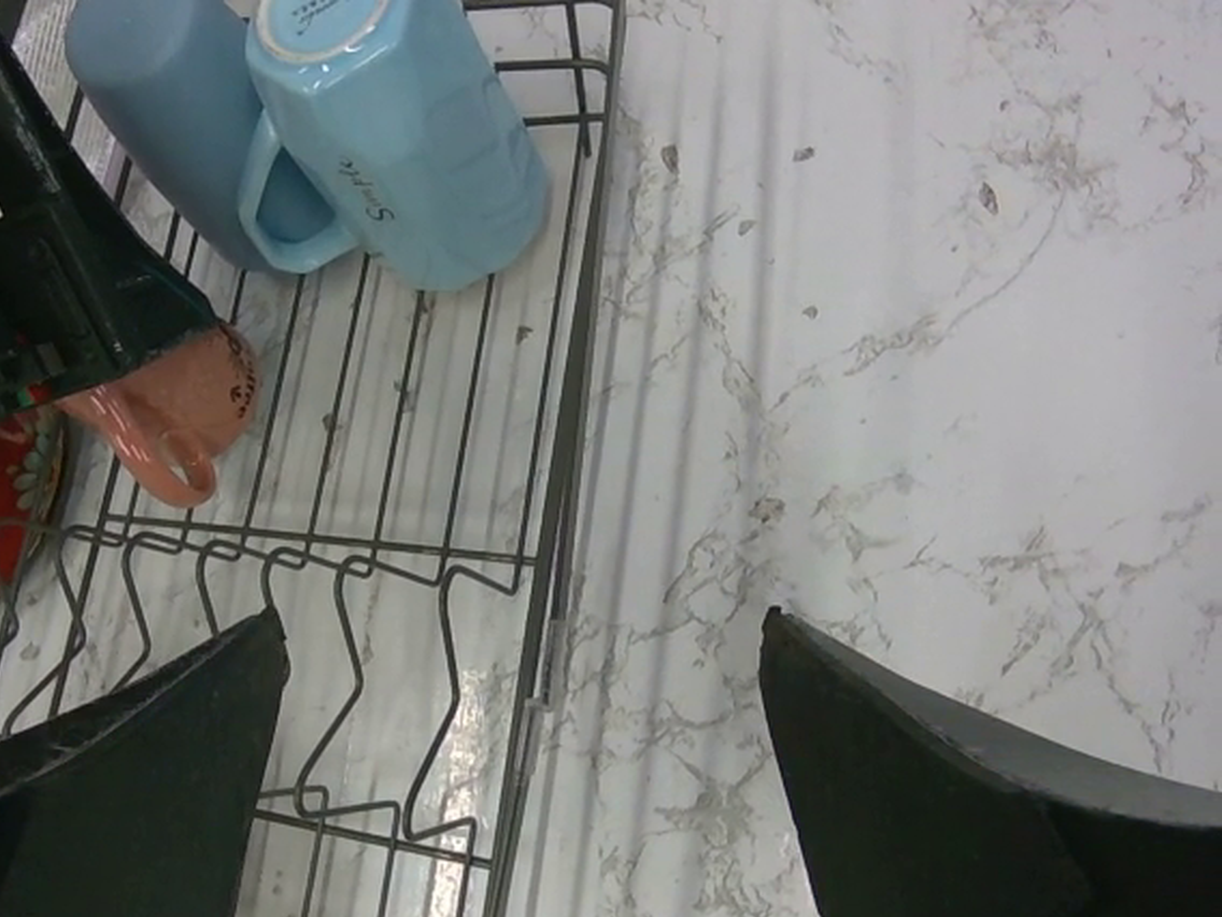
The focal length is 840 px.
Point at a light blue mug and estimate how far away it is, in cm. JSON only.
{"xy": [388, 102], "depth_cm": 25.7}
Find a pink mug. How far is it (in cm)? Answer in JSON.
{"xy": [173, 414], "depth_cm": 32.1}
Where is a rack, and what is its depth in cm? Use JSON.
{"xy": [396, 500], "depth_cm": 36.1}
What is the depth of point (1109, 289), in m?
0.308
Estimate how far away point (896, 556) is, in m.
0.305
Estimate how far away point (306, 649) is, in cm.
35.6
